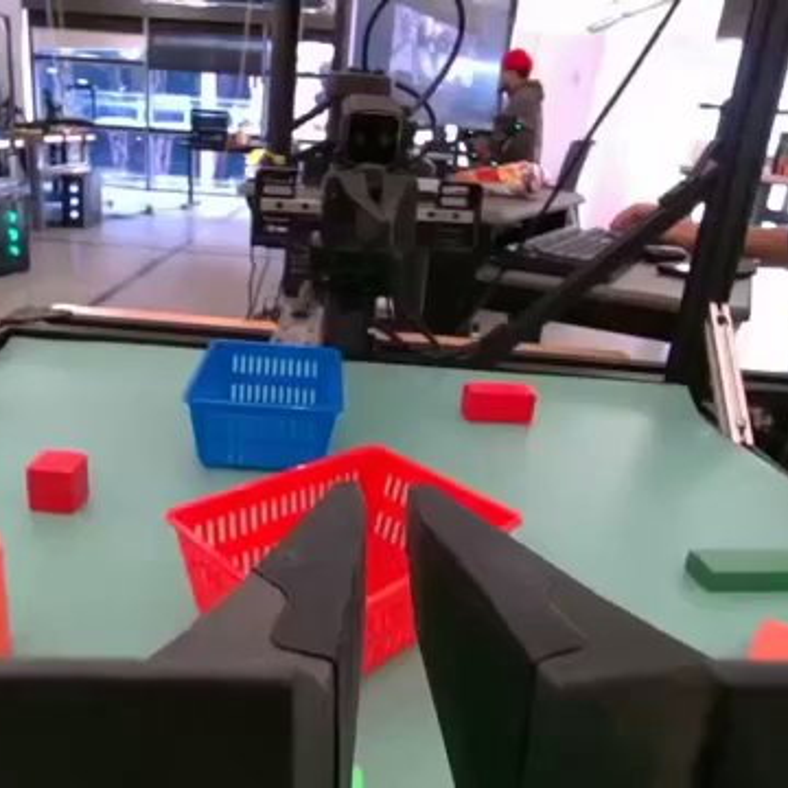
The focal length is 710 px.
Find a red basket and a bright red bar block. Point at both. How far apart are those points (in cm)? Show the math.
Red basket: pixel (235, 524), depth ≈ 37.7 cm
Bright red bar block: pixel (502, 403), depth ≈ 63.0 cm
Offset in the image plane ≈ 21.6 cm
Depth offset = 63.0 − 37.7 = 25.3 cm
Total distance = √(offset in the image plane² + depth offset²) = √(21.6² + 25.3²) = 33.3 cm
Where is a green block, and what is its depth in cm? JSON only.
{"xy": [725, 570], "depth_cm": 41.4}
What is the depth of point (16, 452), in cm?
51.7
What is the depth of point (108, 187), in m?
4.674
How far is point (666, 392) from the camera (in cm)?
73.7
